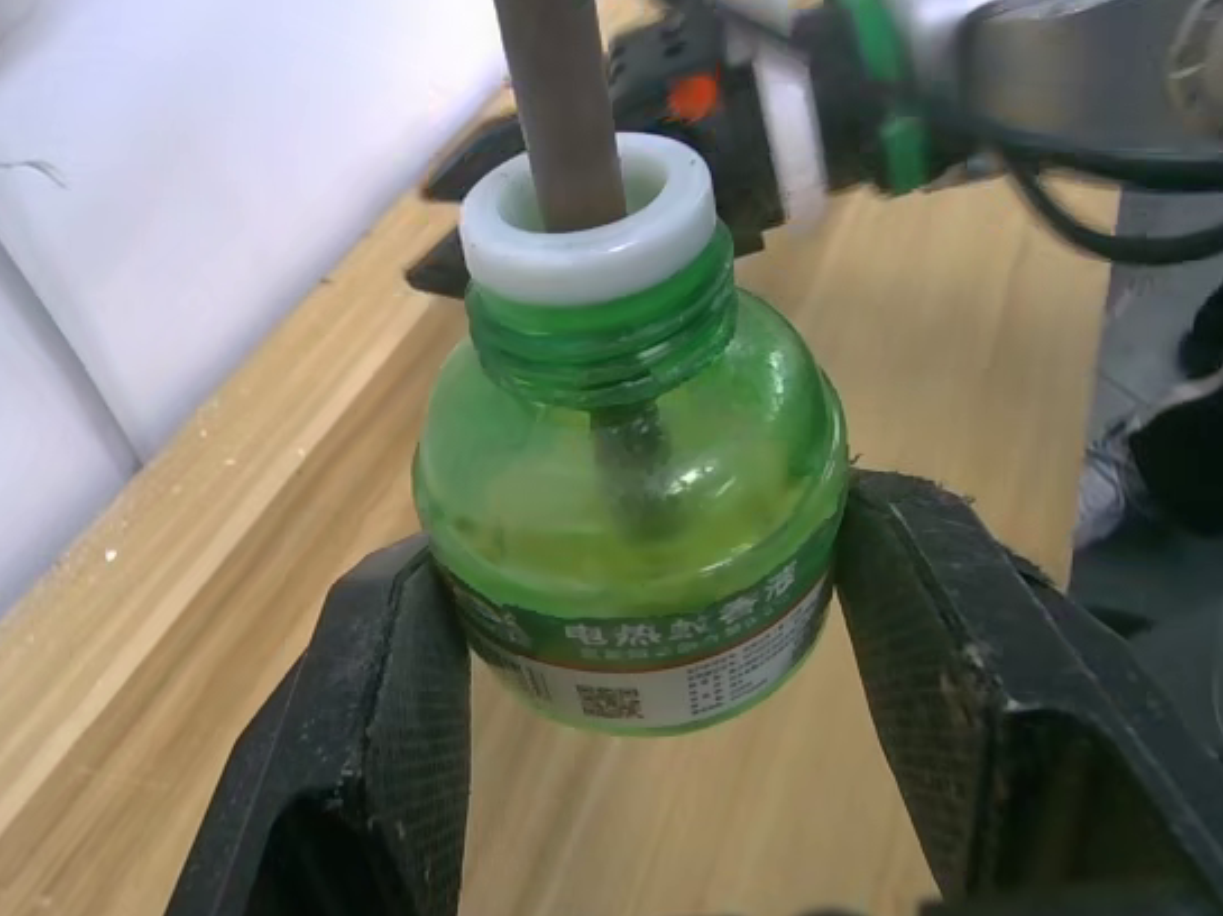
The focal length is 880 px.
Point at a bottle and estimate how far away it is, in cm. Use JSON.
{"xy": [629, 470], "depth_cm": 7.7}
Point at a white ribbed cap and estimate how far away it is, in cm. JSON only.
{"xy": [600, 263], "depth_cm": 6.8}
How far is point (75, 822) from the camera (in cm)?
21.6
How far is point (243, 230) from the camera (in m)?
0.356
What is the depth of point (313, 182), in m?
0.380
